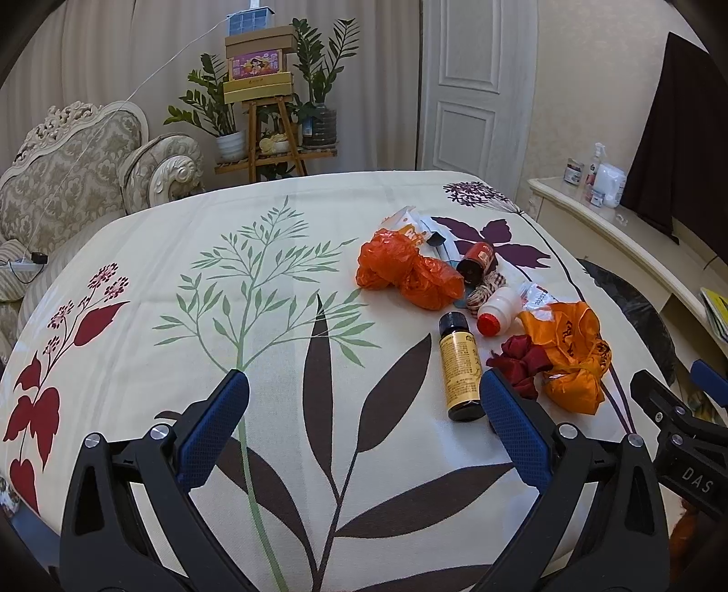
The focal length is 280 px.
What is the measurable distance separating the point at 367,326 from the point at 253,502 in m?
0.136

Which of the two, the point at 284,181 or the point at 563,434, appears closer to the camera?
the point at 563,434

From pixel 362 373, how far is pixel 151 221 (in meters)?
0.436

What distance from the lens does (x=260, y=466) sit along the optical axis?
4.74 inches

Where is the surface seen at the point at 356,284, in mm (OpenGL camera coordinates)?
(-7, 8, -230)

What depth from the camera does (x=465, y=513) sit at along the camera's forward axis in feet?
0.328

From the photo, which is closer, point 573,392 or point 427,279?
point 573,392

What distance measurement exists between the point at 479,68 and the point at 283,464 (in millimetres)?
1972

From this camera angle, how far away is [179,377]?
157 mm

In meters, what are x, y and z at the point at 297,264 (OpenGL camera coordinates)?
(-0.062, 0.027, -0.252)

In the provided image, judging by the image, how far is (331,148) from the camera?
1159mm

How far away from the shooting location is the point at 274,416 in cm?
14.4

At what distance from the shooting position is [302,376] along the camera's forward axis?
165mm

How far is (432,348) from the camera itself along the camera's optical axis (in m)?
0.182

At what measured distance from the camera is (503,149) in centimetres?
136.5

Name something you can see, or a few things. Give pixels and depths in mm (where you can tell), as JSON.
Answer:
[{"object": "yellow-labelled dark bottle", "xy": [459, 365], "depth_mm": 148}, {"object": "sofa", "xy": [67, 181]}, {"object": "red cap", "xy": [489, 325], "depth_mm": 177}, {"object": "red-orange crumpled bag", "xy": [406, 270], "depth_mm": 196}, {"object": "orange bag", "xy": [569, 351], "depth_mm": 145}, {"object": "red-labelled bottle", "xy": [474, 261], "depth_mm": 204}]

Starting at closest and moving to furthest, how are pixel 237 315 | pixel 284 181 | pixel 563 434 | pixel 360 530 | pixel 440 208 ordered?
pixel 563 434 → pixel 360 530 → pixel 237 315 → pixel 440 208 → pixel 284 181

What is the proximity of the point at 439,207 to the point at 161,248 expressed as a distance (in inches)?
14.30
